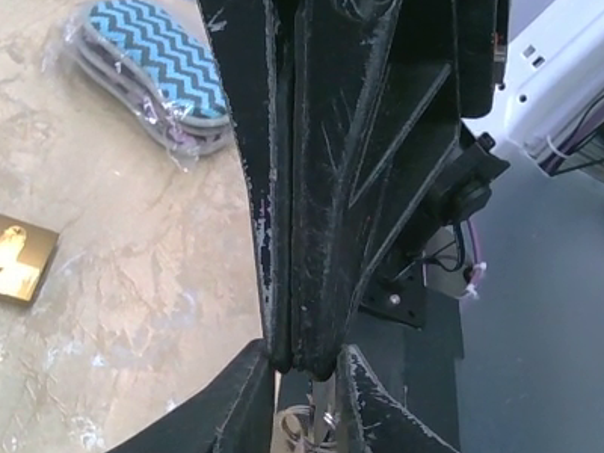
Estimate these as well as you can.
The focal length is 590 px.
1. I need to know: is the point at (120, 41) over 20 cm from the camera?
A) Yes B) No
A
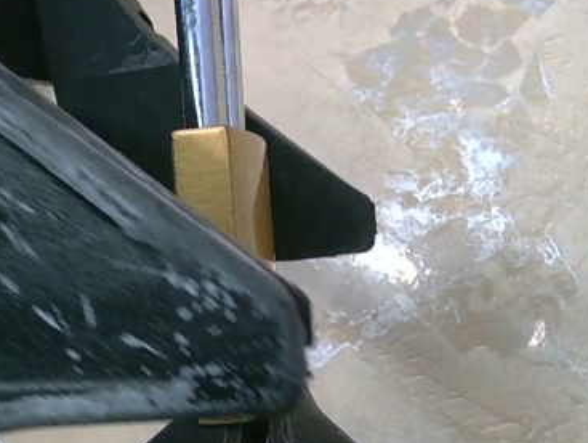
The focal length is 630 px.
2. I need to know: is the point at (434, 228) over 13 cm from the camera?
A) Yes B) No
A
